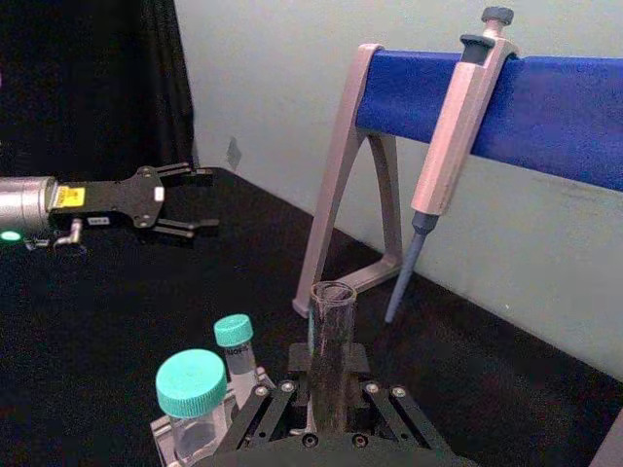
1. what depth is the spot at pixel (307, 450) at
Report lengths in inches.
Approximately 3.8 inches
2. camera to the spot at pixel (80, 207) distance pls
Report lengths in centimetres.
Approximately 35.1 centimetres
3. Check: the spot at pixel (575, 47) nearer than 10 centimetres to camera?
No
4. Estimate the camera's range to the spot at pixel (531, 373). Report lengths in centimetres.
Approximately 35.3 centimetres
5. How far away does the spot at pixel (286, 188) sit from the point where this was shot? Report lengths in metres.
Approximately 0.715 metres
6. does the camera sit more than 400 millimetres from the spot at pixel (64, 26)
Yes
